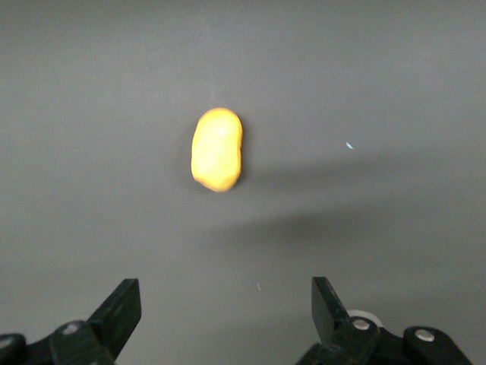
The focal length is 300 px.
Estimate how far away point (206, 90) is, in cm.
35.0
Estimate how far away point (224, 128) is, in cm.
31.6
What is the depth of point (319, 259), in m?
0.397
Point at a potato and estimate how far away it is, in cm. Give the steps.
Location: (218, 134)
Edge pixels: (215, 191), (217, 108)
Apparent size = √((217 - 215)² + (191 - 108)²) = 83 px
True size ≈ 9.2 cm
Depth = focal length × true size / apparent size = 300 × 9.2 / 83 = 33.3 cm
